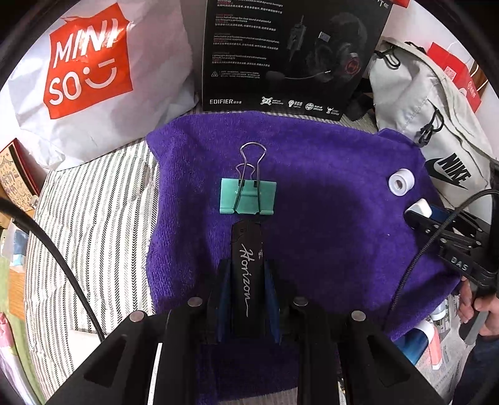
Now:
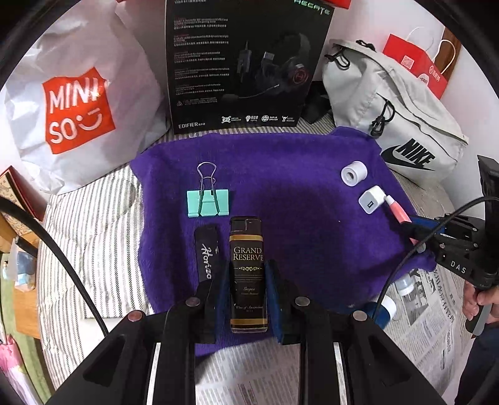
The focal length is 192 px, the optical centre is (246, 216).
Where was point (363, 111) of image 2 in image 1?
[412, 116]
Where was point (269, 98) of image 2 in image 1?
[318, 84]
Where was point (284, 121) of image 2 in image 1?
[329, 113]
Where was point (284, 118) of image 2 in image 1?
[329, 110]
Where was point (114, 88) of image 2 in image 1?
[138, 36]
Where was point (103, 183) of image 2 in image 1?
[110, 159]
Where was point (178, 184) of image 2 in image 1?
[208, 168]
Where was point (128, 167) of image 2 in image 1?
[143, 142]
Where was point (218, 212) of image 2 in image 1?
[260, 211]
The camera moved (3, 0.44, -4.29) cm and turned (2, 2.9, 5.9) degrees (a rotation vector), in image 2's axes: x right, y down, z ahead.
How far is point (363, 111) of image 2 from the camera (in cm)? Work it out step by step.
In image 1: (412, 116)
Lens distortion: too large to triangulate
Depth ≈ 23.0 cm
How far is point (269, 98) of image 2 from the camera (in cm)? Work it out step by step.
In image 1: (318, 84)
Lens distortion: too large to triangulate
Depth ≈ 24.5 cm
